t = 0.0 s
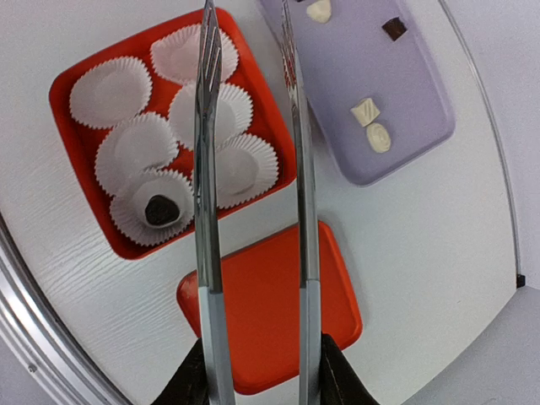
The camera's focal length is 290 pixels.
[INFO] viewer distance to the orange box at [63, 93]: 212 millimetres.
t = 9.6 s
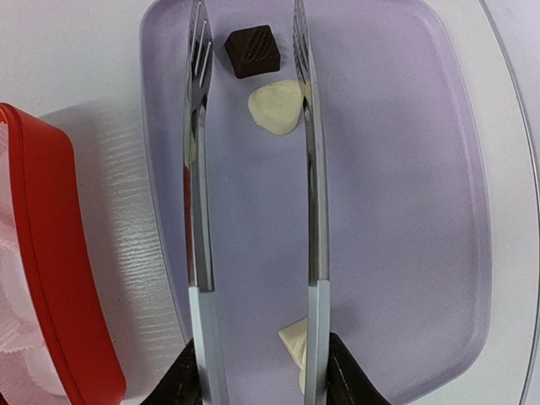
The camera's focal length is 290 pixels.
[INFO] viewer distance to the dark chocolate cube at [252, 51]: 144 millimetres.
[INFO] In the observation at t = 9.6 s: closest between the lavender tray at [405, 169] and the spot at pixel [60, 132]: The spot at pixel [60, 132].
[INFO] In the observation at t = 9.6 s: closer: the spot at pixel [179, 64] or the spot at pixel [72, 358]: The spot at pixel [72, 358].
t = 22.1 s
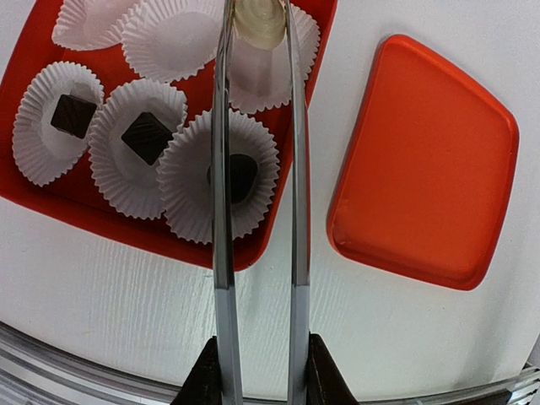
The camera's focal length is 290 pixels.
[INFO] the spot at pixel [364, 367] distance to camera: 227 millimetres.
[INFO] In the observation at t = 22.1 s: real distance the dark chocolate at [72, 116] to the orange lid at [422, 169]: 264 millimetres.
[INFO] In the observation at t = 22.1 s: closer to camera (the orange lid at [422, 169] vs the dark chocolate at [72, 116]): The dark chocolate.
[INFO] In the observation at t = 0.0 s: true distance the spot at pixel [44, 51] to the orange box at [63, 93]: 96 millimetres.
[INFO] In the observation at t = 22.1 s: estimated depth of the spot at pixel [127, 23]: 150 millimetres.
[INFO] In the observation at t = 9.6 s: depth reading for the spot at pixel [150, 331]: 150 millimetres.
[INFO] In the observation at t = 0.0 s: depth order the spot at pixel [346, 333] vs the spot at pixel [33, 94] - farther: The spot at pixel [346, 333].
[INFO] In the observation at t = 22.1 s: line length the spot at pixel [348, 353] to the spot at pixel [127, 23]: 305 millimetres.
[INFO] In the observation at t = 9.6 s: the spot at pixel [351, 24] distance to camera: 168 millimetres.
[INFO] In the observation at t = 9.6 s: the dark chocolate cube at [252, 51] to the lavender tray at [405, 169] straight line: 119 millimetres.
